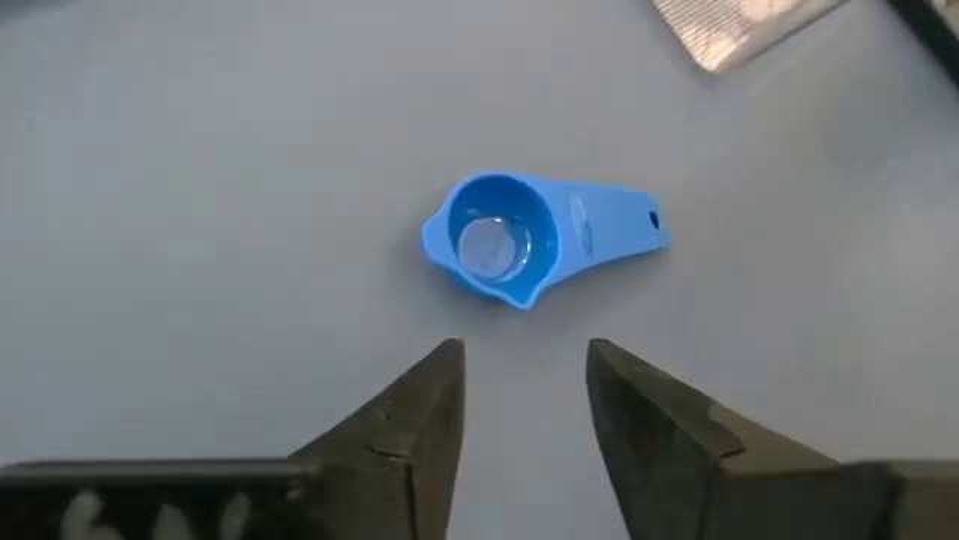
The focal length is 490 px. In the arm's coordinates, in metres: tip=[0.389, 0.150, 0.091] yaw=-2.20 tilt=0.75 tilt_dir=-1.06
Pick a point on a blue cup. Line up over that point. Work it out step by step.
Blue cup: pixel (525, 230)
Where the gripper would land: (427, 391)
Gap right in the picture ≈ 0.037 m
Gap up in the picture ≈ 0.068 m
Picture right, in the arm's axes = (cos(yaw), sin(yaw)) = (cos(-2.20), sin(-2.20)) = (-0.589, -0.808)
Picture up, in the arm's axes = (-sin(yaw), cos(yaw)) = (0.808, -0.589)
Move = gap right × picture right + gap up × picture up = 0.037 × (-0.589, -0.808) + 0.068 × (0.808, -0.589) = (0.033, -0.070) m
Goal = tip + move = (0.389, 0.150) + (0.033, -0.070) = (0.422, 0.080) m
Length of the move = √(0.033² + (-0.070)²) = 0.077 m
Lined up before moving (within 0.02 m)? 0.077 ≥ 0.02, so no
